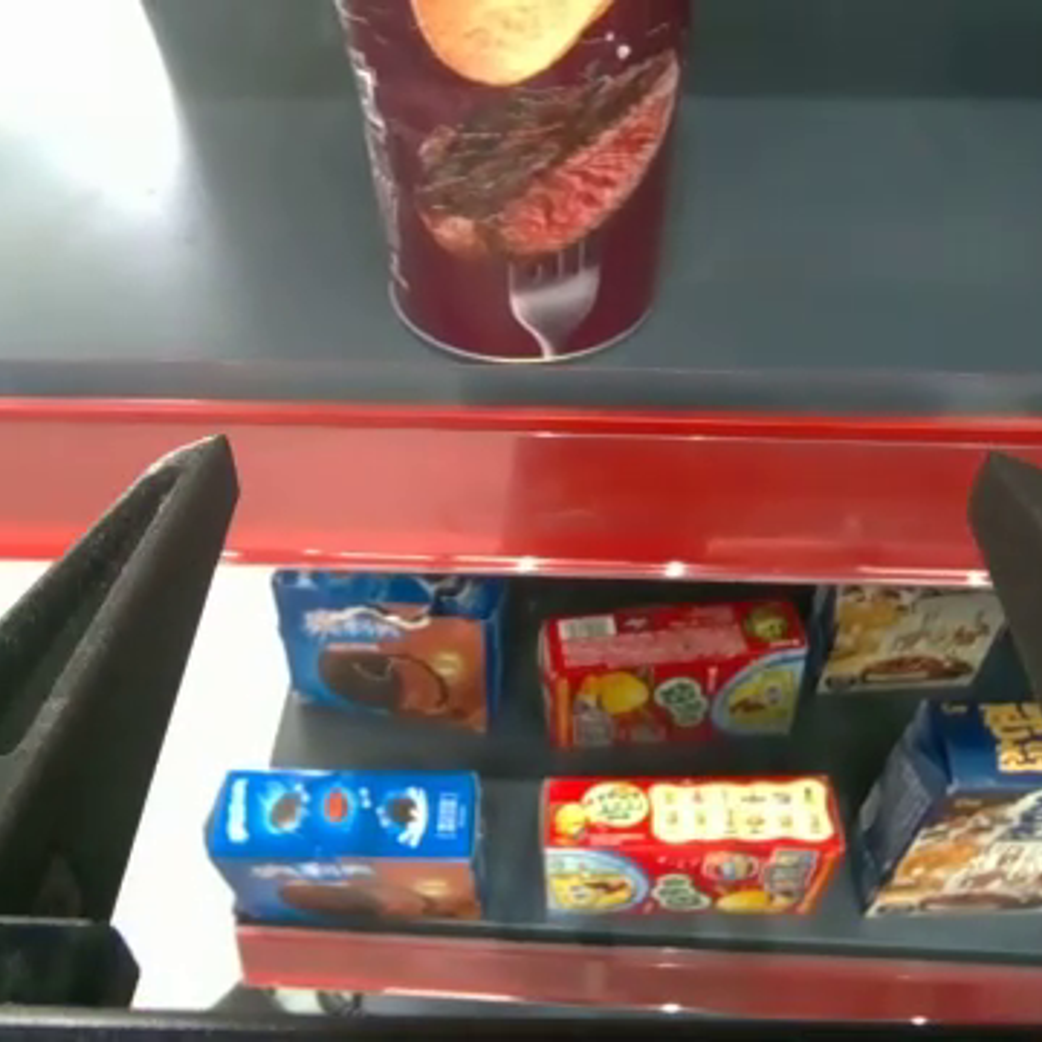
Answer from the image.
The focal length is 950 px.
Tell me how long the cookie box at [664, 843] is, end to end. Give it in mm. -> 133 millimetres.
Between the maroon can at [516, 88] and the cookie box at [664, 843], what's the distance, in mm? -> 349 millimetres.
